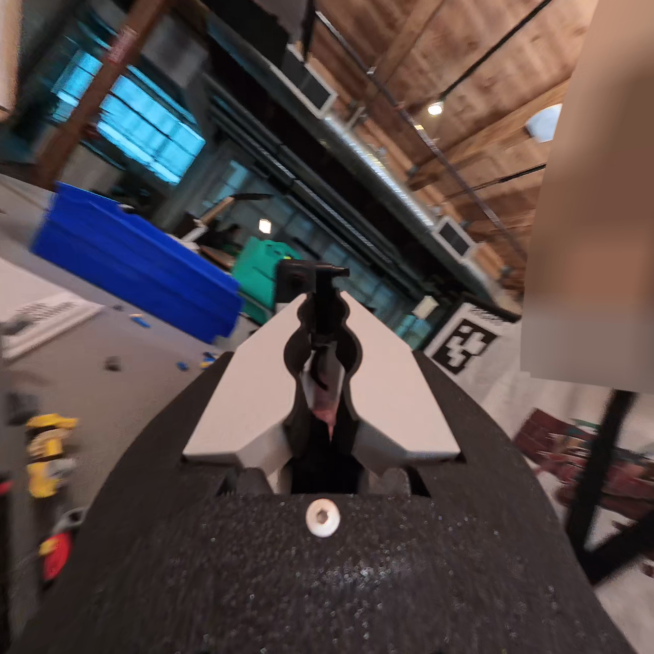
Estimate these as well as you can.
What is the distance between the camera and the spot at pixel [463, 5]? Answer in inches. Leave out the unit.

86.6

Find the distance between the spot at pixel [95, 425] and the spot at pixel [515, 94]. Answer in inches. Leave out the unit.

147.0

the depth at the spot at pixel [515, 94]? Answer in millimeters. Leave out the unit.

2528

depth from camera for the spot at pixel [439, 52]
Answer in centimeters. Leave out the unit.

261.9

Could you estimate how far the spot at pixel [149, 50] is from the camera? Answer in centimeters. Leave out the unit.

429.6

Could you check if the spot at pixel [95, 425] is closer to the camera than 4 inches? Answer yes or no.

no

